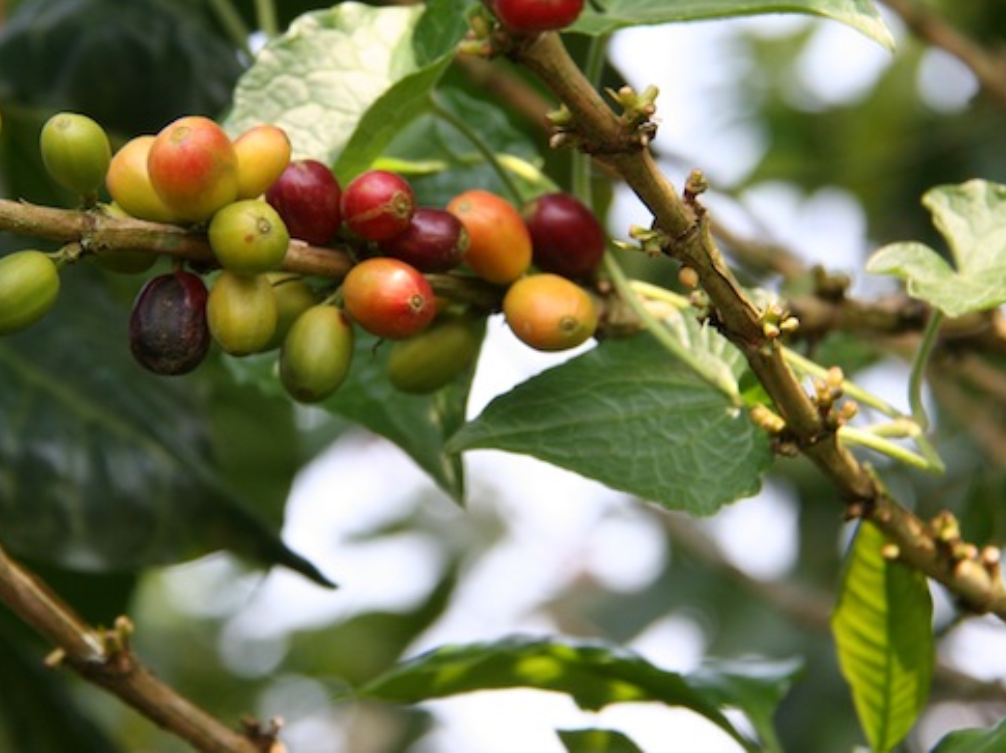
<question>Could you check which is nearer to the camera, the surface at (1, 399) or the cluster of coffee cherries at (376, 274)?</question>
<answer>The cluster of coffee cherries at (376, 274)</answer>
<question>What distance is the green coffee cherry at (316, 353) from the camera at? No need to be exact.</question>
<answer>341mm</answer>
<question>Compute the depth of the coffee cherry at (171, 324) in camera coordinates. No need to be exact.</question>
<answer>336mm</answer>
